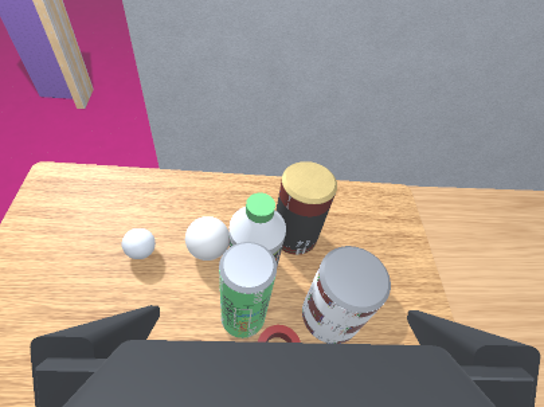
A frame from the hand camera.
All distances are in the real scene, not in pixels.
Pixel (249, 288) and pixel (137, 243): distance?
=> 19.2cm
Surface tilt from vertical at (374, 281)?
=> 90 deg
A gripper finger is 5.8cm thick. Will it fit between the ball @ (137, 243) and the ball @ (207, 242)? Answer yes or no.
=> no
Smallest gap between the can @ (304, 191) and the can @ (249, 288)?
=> 7.9cm
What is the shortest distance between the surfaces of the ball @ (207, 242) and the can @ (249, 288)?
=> 5.0cm
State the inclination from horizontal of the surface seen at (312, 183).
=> 0 deg
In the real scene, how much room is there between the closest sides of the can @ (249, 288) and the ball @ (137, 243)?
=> 11.4cm
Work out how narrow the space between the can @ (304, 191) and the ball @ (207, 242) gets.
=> 6.1cm
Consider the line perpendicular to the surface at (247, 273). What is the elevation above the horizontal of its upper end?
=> 90 deg
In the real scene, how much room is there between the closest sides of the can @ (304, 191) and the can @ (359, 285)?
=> 5.2cm
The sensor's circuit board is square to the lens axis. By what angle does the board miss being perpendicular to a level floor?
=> 51 deg
